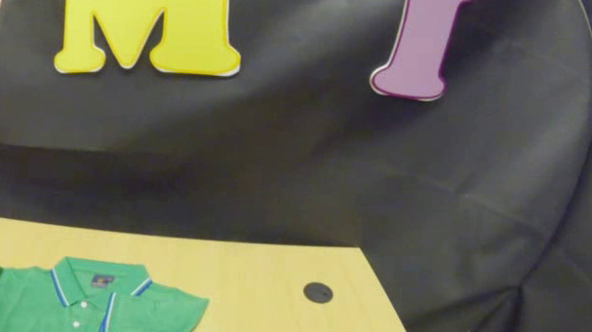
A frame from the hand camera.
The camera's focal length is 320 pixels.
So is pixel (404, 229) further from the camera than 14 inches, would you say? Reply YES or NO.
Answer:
YES
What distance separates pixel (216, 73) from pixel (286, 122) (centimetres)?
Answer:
Roughly 14.8 centimetres.
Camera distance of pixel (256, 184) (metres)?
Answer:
The depth is 0.576 metres.
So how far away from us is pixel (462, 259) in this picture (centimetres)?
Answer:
It's roughly 59.5 centimetres from the lens.
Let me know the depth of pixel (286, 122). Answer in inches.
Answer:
The depth is 20.8 inches.
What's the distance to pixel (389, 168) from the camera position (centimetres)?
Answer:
It's about 59.4 centimetres away.
